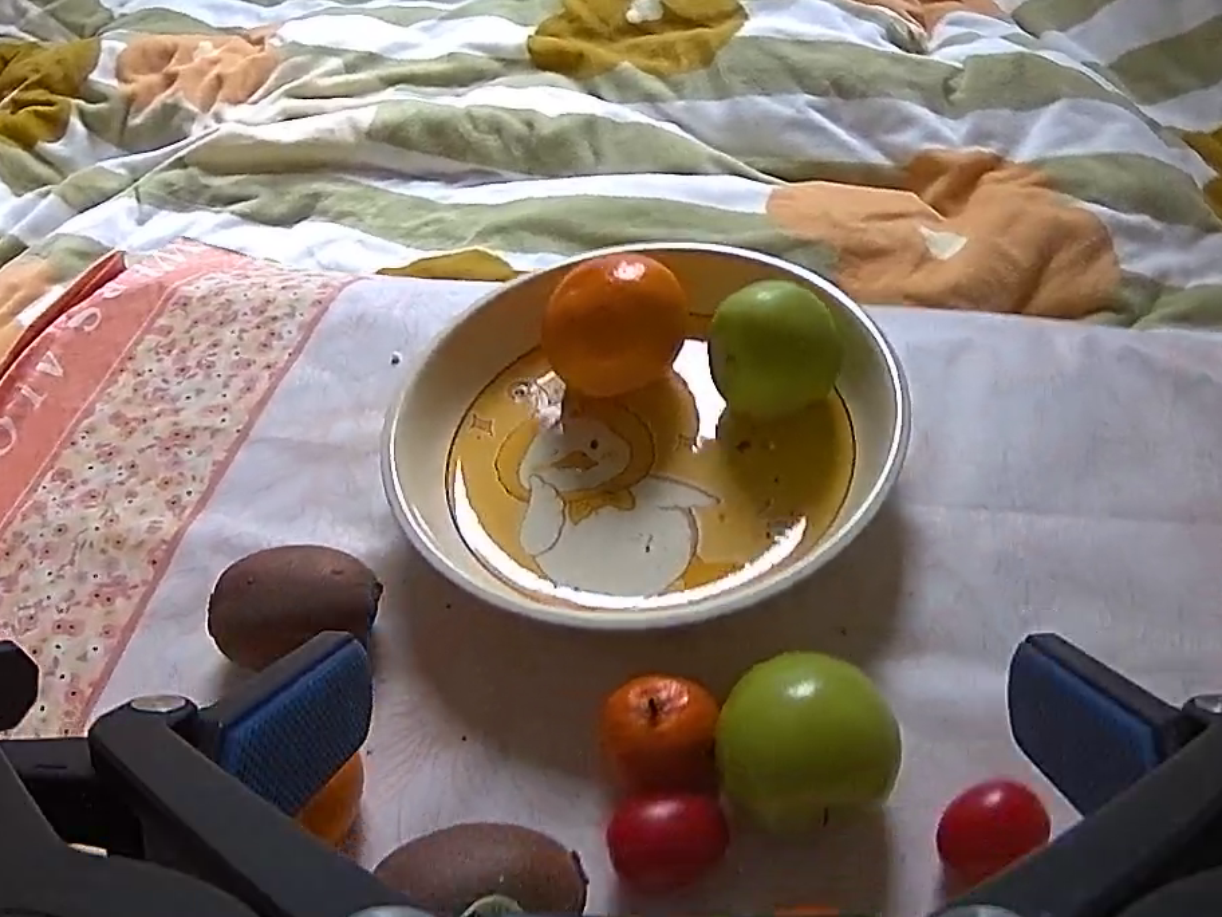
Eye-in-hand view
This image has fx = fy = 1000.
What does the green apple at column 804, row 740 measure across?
It measures about 5.1 cm.
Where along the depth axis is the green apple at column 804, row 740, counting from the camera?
Somewhere near 26.2 cm.
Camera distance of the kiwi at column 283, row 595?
Somewhere near 32.3 cm.
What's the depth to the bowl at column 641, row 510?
Its depth is about 37.5 cm.
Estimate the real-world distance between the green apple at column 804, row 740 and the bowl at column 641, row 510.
approx 13.4 cm
